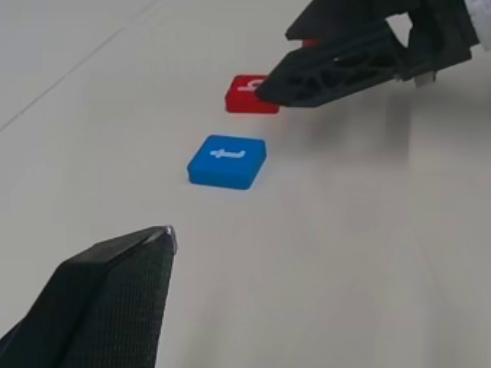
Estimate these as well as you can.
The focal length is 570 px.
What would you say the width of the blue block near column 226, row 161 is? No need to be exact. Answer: Roughly 3 cm.
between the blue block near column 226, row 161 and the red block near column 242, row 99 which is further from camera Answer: The red block, by depth.
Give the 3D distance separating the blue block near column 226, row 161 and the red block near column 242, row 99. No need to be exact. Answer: 6 cm
